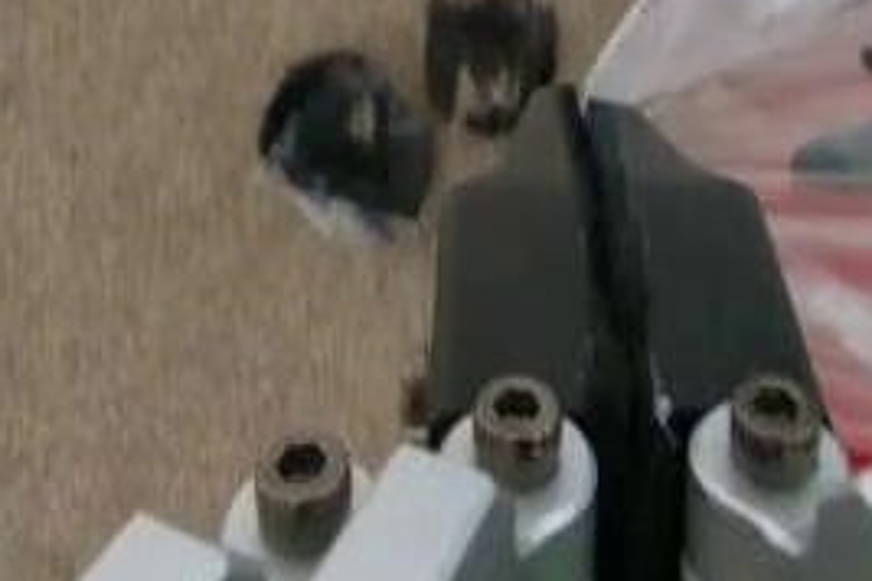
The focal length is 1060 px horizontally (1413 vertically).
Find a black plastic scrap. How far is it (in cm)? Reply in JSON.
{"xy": [488, 47], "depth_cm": 49.6}
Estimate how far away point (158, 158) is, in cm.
44.0
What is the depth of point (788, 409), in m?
0.092
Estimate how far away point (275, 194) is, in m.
0.451
